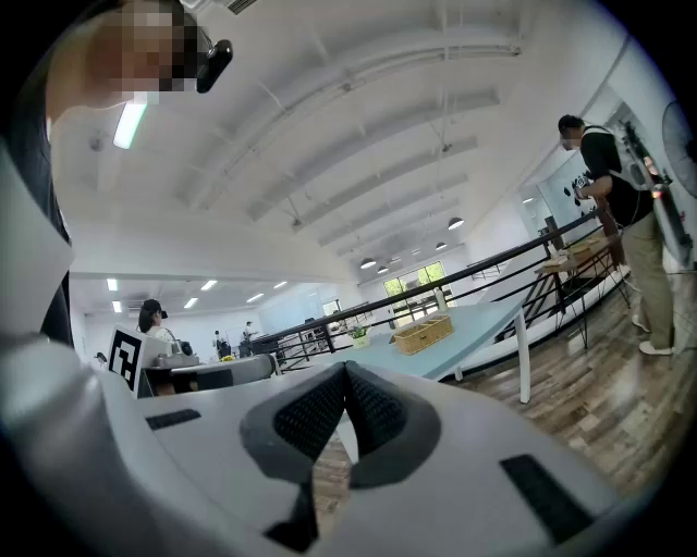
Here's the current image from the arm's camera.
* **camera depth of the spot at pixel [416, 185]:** 416 centimetres.
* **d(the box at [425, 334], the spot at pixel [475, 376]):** 119 centimetres.
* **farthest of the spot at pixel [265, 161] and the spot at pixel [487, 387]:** The spot at pixel [265, 161].
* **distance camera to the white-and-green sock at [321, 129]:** No white-and-green sock in this image.
